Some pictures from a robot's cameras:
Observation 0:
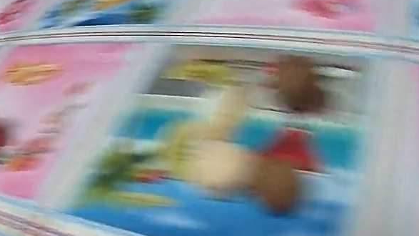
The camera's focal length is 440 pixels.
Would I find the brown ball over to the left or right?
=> right
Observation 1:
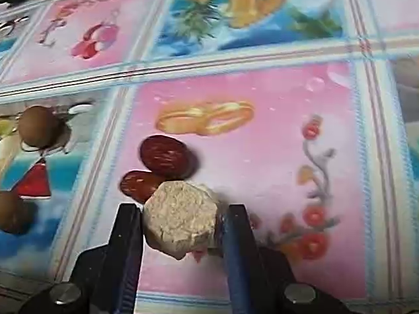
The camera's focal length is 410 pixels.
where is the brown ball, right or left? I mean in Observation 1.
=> left
